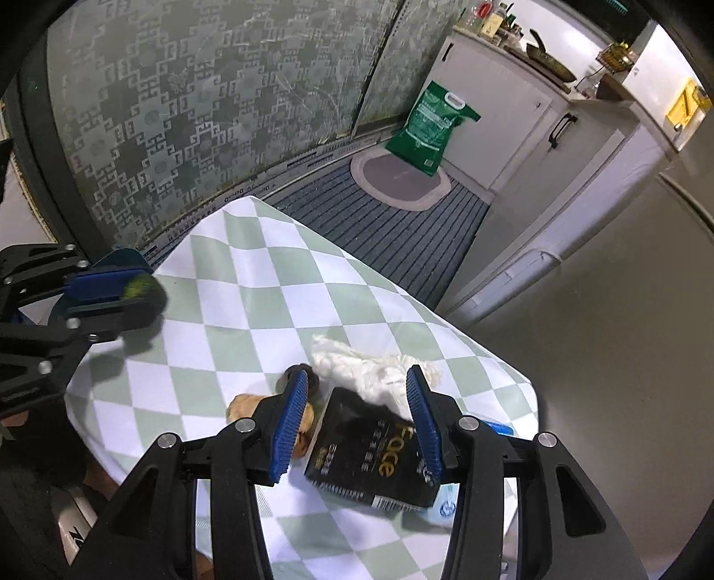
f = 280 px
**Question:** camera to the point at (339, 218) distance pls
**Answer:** 34 inches

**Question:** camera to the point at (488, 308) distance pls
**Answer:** 21 inches

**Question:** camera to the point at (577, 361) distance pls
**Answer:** 8 inches

